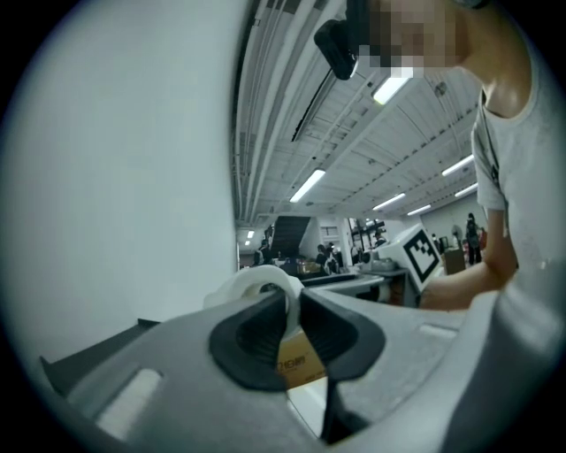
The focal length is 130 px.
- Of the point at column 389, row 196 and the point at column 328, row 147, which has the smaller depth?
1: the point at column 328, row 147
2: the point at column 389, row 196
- 1
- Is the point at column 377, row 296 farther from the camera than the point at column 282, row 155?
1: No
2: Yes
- 1
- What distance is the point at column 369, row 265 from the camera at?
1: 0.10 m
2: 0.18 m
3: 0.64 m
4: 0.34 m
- 2
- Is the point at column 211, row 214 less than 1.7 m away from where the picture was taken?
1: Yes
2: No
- 1
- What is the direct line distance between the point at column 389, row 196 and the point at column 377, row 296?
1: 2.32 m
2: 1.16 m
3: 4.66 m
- 3
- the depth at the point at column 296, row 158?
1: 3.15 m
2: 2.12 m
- 2
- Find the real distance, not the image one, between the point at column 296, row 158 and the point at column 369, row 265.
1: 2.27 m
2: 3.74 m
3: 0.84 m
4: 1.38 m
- 1
